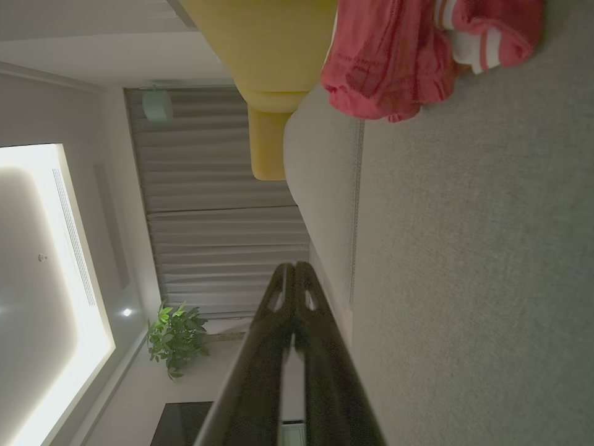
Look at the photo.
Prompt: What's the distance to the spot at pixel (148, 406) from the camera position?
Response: approximately 2.68 m

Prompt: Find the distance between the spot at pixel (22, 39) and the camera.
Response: approximately 1.51 m

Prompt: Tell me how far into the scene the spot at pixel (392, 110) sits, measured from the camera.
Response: approximately 0.19 m

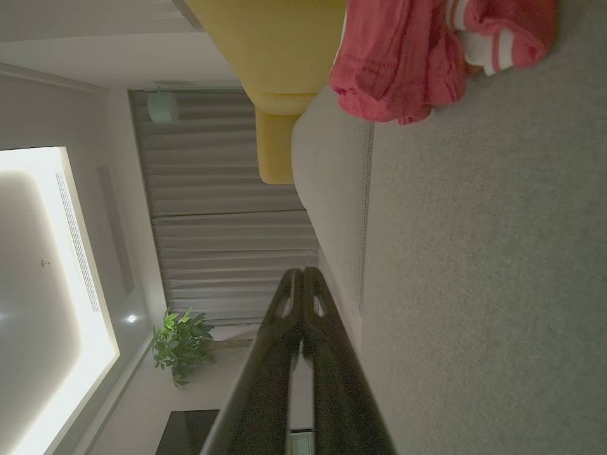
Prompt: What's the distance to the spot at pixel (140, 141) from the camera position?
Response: approximately 3.32 m

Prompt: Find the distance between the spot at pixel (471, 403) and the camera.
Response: approximately 0.18 m

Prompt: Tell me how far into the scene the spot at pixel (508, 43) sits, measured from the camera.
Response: approximately 0.14 m

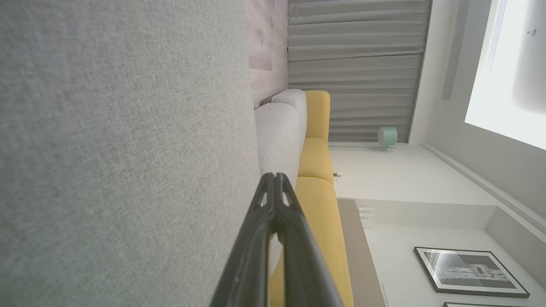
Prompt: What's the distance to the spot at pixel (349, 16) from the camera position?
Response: approximately 2.84 m

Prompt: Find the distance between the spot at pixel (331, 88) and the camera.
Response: approximately 3.25 m

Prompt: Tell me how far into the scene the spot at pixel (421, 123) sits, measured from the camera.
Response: approximately 3.07 m

